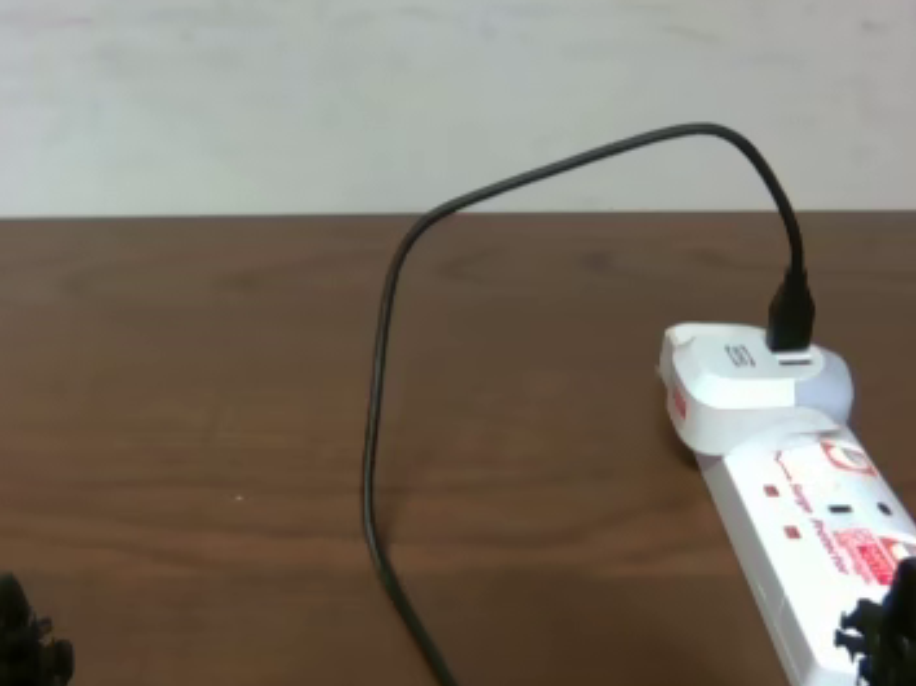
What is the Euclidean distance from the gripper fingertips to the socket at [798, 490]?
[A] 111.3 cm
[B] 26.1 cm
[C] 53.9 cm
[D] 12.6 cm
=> [B]
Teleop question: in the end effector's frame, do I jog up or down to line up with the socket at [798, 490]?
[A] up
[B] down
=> [B]
